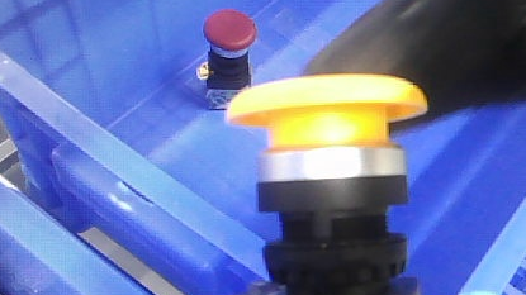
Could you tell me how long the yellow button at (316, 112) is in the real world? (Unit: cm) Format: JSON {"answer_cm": 3.7}
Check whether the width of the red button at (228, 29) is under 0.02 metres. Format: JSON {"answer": false}
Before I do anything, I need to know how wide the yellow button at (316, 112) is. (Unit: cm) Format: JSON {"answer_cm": 1.2}
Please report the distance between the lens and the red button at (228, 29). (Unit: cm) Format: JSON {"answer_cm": 45.3}
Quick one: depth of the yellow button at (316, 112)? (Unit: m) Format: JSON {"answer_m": 0.108}
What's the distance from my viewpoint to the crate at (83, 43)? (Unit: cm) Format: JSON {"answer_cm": 41.6}
